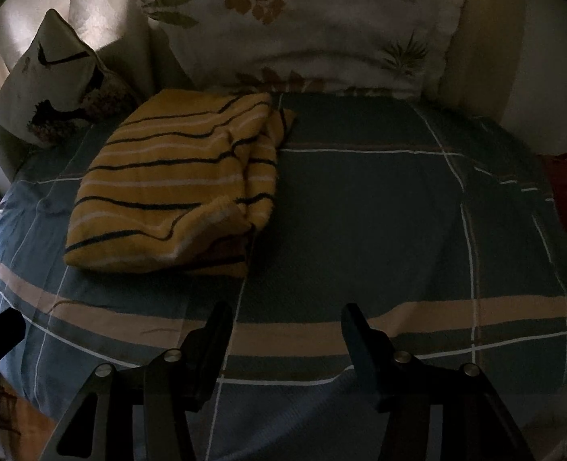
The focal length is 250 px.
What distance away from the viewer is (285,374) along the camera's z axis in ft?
0.484

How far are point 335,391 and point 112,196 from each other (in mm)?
234

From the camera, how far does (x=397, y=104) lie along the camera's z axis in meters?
0.335

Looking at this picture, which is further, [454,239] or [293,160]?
[293,160]

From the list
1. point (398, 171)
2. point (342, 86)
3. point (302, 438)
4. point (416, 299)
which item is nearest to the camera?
point (302, 438)

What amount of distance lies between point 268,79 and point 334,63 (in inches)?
4.27

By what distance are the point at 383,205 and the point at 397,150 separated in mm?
96

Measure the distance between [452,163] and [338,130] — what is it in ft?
0.495

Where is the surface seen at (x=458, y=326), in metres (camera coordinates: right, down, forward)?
(0.139, 0.075, 0.150)

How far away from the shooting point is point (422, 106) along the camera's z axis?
1.112 feet

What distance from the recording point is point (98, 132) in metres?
0.358

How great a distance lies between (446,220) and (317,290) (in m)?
0.146

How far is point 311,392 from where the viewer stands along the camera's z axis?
13.9cm

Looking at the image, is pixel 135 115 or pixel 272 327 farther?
pixel 135 115

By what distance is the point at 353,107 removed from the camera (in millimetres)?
325

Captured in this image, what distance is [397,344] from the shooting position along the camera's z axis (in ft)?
0.491

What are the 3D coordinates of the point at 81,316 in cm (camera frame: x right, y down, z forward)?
(-19.6, 8.0, 16.9)

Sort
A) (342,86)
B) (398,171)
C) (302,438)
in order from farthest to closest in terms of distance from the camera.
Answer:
(342,86), (398,171), (302,438)

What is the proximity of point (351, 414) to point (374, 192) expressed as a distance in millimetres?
193

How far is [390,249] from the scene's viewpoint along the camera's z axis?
0.633 ft

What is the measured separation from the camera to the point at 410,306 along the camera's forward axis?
6.48 inches

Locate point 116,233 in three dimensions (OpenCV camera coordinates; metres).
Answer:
(-0.129, 0.001, 0.161)

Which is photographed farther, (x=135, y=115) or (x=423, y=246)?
(x=135, y=115)
